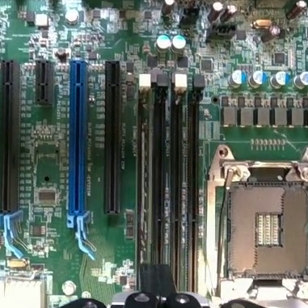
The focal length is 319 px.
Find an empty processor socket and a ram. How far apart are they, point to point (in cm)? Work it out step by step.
Empty processor socket: at (270, 226), depth ≈ 19.4 cm
Ram: at (148, 190), depth ≈ 19.2 cm
Gap in the image plane ≈ 7.9 cm
Depth gap = 19.4 - 19.2 = 0.2 cm
Total distance = √(gap in the image plane² + depth gap²) = √(7.9² + 0.2²) = 7.9 cm
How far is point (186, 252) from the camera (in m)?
0.192
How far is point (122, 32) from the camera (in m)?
0.196
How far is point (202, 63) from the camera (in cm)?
19.6
